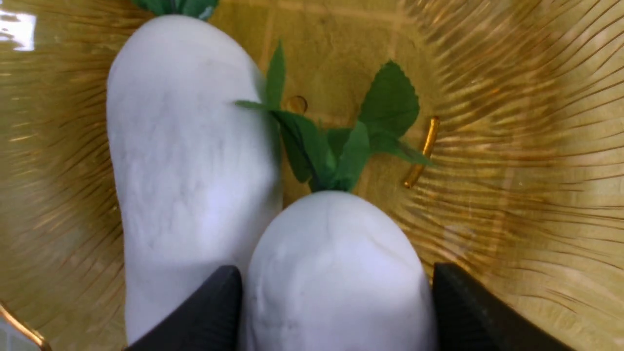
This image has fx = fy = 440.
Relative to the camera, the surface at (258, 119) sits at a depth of 5 in.
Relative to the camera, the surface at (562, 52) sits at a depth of 6 in.
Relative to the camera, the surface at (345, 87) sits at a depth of 6 in.
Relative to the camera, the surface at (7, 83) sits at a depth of 7 in.
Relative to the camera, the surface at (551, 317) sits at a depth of 6 in.
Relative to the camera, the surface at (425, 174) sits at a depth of 6 in.
